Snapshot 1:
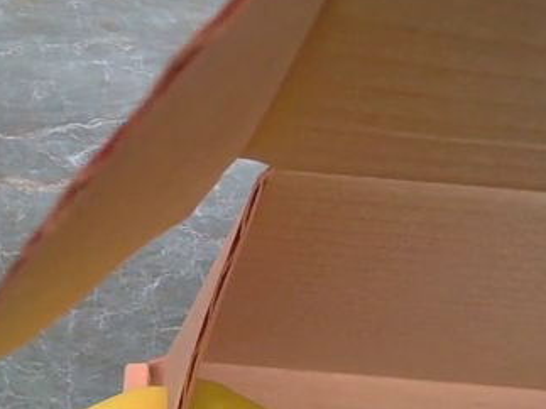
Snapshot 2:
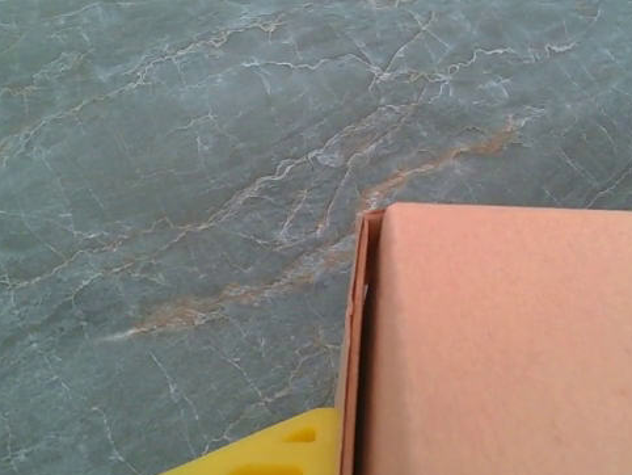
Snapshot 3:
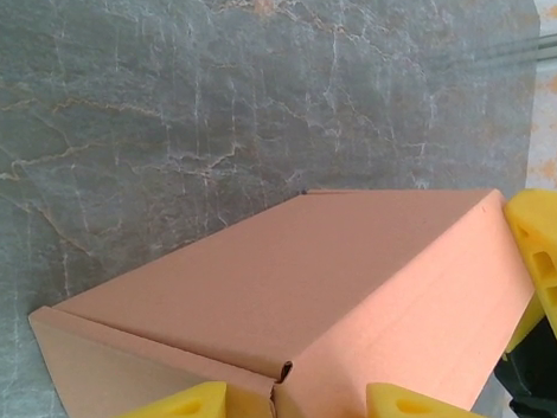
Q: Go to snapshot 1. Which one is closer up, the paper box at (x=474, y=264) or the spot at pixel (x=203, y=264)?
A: paper box at (x=474, y=264)
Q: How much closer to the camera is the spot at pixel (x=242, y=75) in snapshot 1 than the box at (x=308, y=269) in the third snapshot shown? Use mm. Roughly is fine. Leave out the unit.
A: 75
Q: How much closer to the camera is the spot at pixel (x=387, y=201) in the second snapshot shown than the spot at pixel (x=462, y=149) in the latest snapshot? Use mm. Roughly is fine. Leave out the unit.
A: 254
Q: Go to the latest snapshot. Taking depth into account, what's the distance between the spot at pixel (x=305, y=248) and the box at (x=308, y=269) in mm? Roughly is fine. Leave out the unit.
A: 22
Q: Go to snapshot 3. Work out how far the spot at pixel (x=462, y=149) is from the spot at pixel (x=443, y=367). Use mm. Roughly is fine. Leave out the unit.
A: 370
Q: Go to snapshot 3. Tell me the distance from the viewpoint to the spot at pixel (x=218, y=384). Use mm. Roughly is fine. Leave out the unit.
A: 86
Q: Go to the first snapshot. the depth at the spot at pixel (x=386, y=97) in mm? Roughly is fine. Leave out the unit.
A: 69
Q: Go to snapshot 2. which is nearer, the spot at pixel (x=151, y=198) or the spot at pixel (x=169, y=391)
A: spot at pixel (x=169, y=391)
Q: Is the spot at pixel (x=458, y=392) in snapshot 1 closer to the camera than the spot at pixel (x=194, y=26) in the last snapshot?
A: yep
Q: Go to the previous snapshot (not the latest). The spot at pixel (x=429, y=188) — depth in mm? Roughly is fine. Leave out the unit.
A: 199
